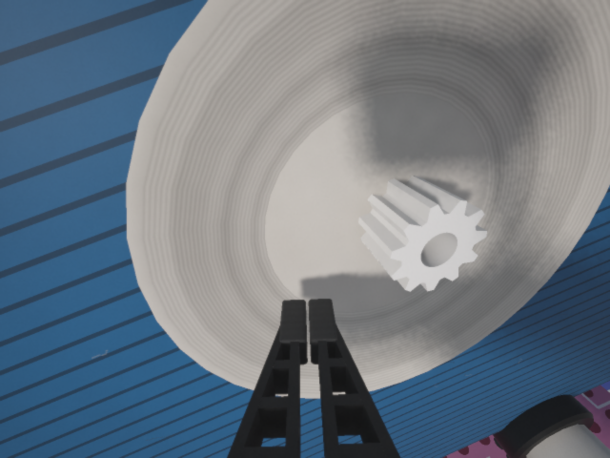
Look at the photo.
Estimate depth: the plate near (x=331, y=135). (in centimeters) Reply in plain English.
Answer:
The plate near (x=331, y=135) lies at roughly 8.0 cm from the camera.
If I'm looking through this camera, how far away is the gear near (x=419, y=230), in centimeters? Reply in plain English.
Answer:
Seen from the camera, the gear near (x=419, y=230) lies at a depth of 7.5 cm.
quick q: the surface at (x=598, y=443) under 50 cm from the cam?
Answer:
Yes
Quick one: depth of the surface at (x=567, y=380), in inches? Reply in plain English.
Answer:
From the lens, the surface at (x=567, y=380) is about 9.5 in away.
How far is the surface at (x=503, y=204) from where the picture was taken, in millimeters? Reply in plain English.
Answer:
The surface at (x=503, y=204) is at a depth of 106 mm.
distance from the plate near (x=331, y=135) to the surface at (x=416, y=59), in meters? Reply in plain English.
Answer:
Between the plate near (x=331, y=135) and the surface at (x=416, y=59), the distance is 0.030 m.
